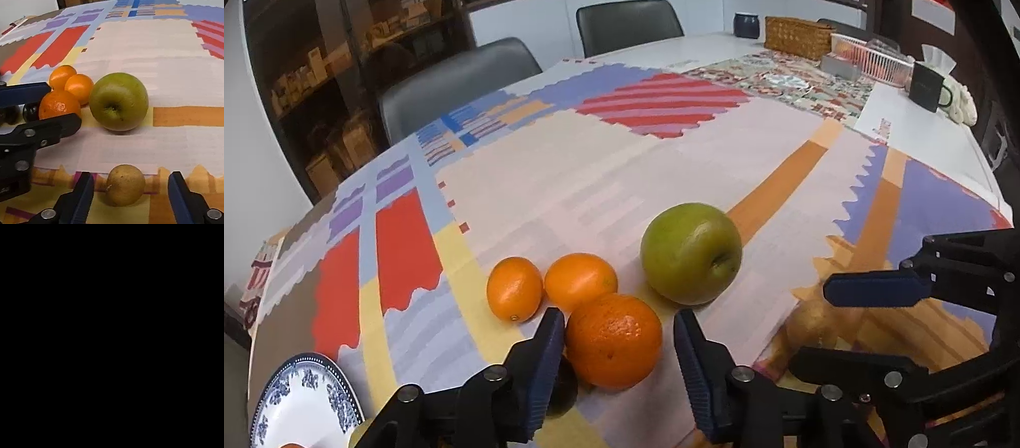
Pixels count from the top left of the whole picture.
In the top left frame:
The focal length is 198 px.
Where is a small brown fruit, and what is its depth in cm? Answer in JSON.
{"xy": [125, 188], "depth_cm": 11.3}
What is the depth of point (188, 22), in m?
0.347
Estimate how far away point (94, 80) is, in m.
0.230
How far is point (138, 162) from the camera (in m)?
0.149
